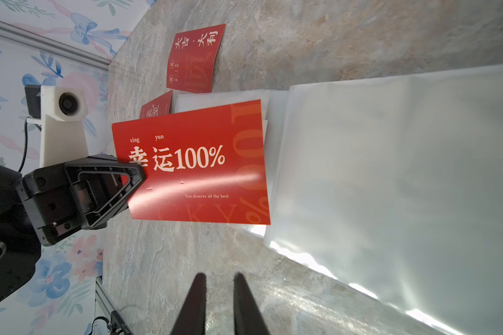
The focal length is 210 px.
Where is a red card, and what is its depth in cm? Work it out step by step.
Position in the image: (198, 151)
Endpoints: (186, 112), (195, 221)
Span in pixels = sqrt((195 - 186)^2 + (221 - 112)^2) = 109 px
Real span ≈ 8.7 cm
Distance from the camera = focal length * real span / span in pixels = 210 * 8.7 / 109 = 16.8 cm
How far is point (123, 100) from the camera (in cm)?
59.9
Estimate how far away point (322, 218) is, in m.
0.173
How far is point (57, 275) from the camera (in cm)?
66.3
